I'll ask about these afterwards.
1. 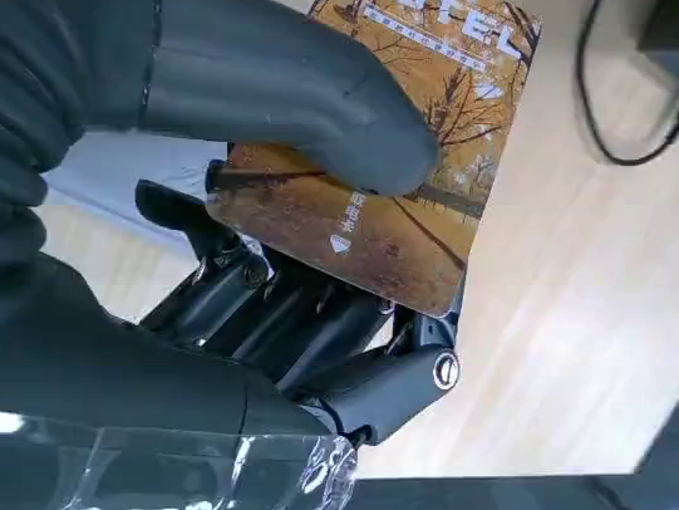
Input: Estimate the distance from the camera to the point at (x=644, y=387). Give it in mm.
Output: 416
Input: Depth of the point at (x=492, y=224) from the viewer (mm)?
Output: 286
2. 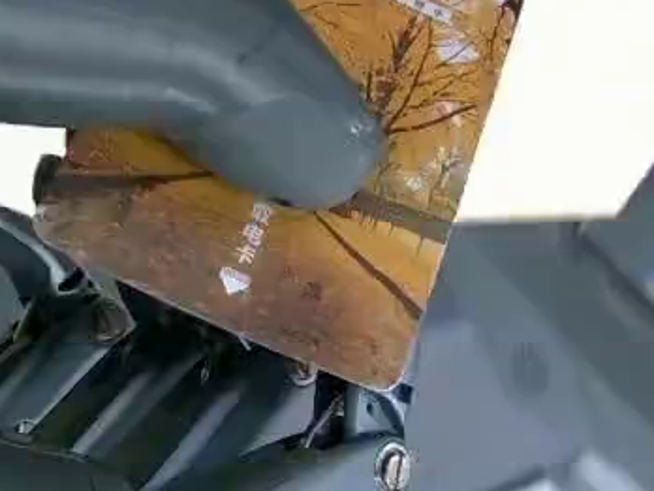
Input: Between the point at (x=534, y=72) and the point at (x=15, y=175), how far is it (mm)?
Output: 267
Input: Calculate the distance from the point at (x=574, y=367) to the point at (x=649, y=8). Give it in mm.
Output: 990
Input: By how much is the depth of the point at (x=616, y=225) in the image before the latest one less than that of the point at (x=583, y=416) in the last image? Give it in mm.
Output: 1025
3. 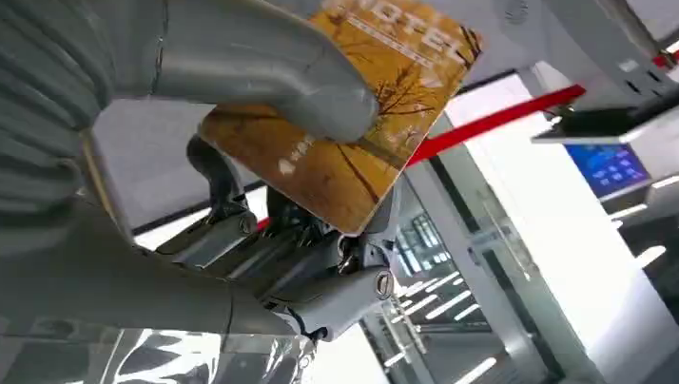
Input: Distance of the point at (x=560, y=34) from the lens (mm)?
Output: 1183
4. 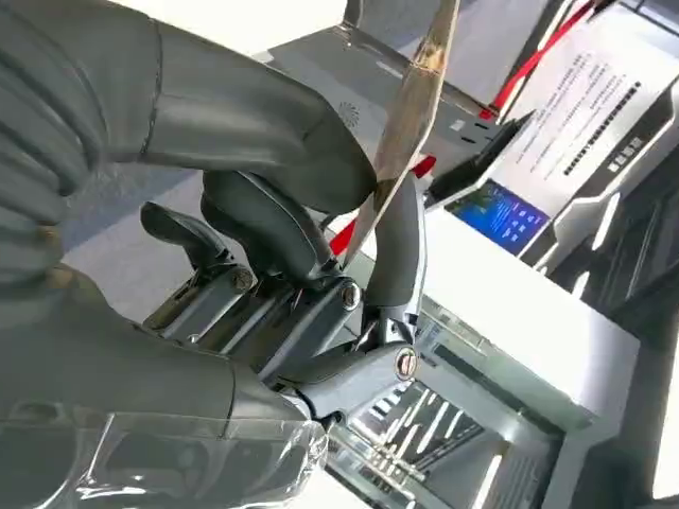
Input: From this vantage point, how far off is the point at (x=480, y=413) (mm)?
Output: 3478
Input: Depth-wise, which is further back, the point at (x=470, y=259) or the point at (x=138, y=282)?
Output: point at (x=470, y=259)
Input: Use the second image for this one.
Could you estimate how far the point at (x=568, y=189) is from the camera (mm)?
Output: 540
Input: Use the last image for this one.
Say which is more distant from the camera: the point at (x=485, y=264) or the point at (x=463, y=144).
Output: point at (x=485, y=264)
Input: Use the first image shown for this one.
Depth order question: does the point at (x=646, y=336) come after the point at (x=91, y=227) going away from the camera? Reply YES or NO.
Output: YES
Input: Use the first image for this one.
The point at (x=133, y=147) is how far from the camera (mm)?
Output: 188
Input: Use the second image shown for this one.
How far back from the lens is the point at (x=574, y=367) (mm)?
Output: 1349
